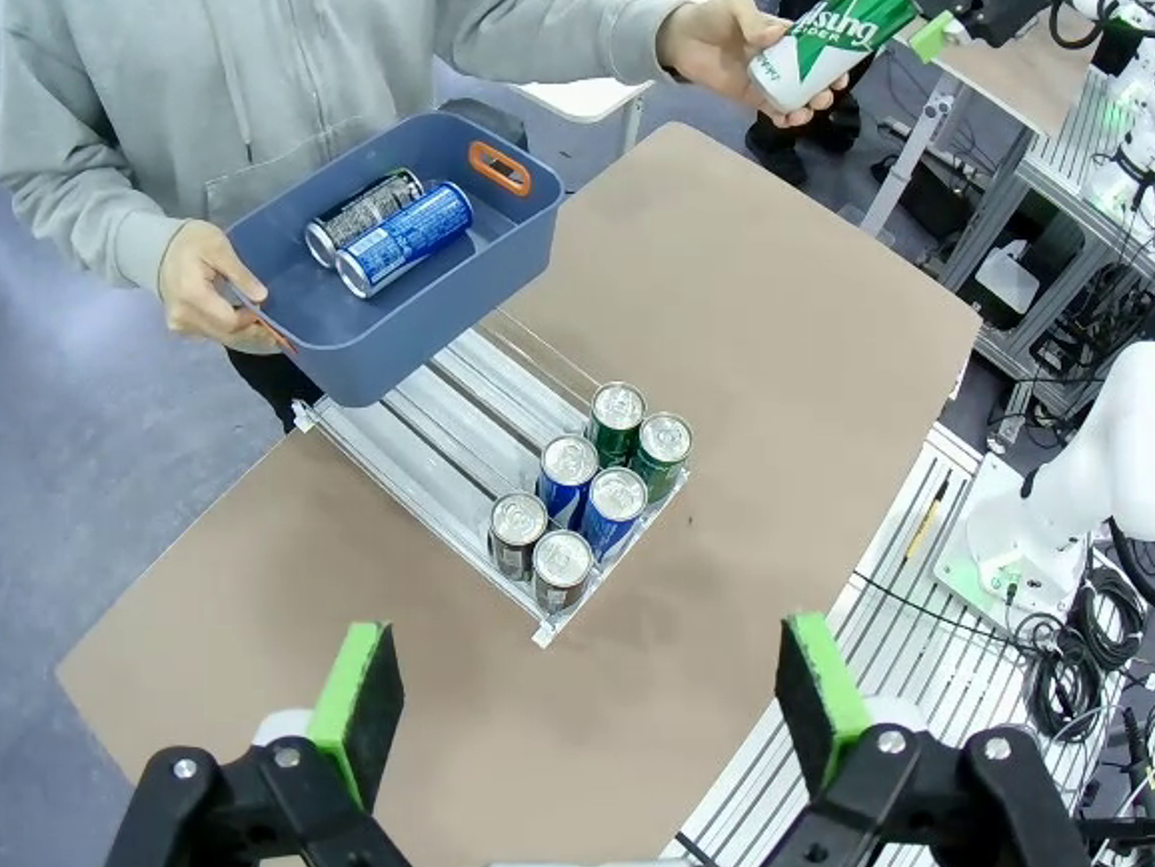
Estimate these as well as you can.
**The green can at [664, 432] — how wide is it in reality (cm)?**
Best guess: 5 centimetres.

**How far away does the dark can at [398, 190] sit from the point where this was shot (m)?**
Looks like 0.65 metres.

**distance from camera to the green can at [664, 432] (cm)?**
Its depth is about 67 centimetres.

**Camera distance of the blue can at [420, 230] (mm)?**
Close to 629 millimetres.

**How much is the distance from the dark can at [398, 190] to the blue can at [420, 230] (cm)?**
Just about 6 centimetres.

